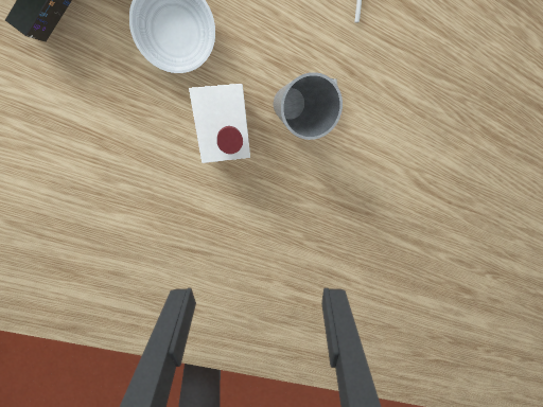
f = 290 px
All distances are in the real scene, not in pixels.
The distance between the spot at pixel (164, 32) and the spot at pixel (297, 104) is 18.7 cm.
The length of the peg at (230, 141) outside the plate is 2.0 cm.
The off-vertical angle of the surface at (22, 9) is 90°.
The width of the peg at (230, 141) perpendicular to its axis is 3.0 cm.
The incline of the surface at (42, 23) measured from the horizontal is 90°.
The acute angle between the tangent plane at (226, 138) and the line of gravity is 90°.
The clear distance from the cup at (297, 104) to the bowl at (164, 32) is 9.3 cm.
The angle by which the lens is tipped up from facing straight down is 23°.
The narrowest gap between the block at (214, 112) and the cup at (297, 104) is 3.8 cm.
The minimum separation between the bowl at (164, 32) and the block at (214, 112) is 1.9 cm.
